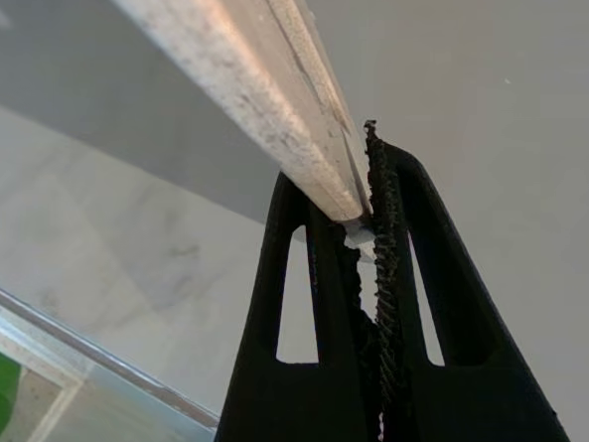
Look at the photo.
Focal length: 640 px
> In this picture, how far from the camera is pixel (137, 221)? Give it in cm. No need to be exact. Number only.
22
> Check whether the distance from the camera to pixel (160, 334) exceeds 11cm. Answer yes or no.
Yes.
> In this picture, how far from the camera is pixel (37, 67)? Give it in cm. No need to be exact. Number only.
24
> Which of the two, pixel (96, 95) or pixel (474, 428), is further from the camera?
pixel (96, 95)
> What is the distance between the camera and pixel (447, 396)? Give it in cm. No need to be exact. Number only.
8
